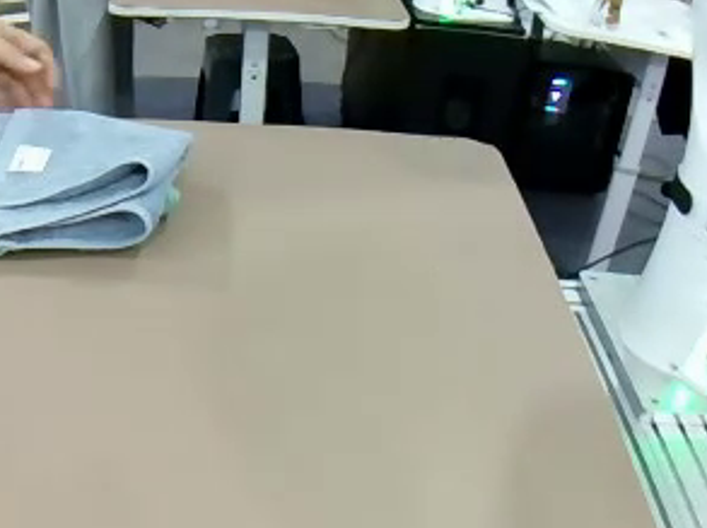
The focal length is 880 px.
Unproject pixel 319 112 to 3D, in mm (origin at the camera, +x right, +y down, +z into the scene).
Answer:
(-110, -522, 2975)

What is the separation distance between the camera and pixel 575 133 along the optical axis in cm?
282.6

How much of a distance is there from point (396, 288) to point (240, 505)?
259 mm

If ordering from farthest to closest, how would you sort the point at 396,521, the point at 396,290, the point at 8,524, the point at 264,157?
the point at 264,157
the point at 396,290
the point at 396,521
the point at 8,524

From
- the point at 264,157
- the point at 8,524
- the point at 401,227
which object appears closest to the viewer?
the point at 8,524

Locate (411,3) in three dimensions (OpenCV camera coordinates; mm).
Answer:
(138, -600, 1958)

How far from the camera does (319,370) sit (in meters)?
0.597

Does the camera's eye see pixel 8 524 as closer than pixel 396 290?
Yes

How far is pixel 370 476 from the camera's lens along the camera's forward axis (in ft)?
1.693

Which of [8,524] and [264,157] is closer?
[8,524]

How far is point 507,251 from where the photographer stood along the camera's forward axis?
0.764 metres

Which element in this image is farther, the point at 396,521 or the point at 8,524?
the point at 396,521

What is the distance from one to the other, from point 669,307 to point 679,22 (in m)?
1.431

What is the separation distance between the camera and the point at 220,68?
252.8 centimetres

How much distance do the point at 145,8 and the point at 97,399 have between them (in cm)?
128.1

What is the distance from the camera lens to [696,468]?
2.488 feet

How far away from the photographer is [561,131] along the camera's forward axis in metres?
2.813

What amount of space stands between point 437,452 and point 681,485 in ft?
1.058

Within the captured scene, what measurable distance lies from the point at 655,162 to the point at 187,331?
2517 millimetres

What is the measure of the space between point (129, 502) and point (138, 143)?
15.37 inches

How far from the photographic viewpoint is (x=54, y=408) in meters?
0.533

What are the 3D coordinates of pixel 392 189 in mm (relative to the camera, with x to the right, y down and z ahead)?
(37, -72, 838)

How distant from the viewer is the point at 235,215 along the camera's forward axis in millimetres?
763
